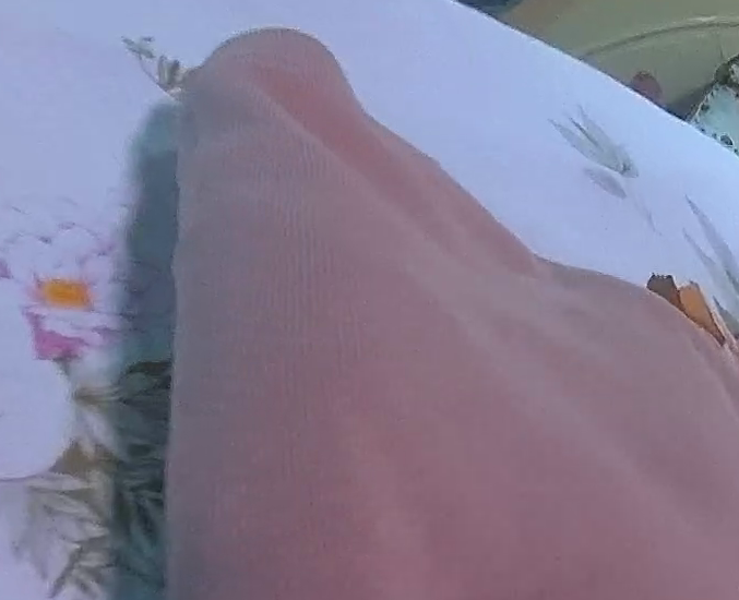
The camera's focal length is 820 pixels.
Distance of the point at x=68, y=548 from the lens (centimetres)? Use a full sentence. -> From the lens, the point at x=68, y=548 is about 14.3 centimetres away.
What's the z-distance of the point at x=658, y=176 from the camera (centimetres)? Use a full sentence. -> The point at x=658, y=176 appears at a camera distance of 44.5 centimetres.
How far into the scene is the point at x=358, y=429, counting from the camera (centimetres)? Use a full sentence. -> Looking through the camera, the point at x=358, y=429 is about 14.4 centimetres away.
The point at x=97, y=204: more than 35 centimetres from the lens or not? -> no
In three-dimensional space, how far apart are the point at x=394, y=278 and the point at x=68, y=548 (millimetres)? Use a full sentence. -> distance from the point at x=394, y=278 to the point at x=68, y=548 is roughly 87 millimetres
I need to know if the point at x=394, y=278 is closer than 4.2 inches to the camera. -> no
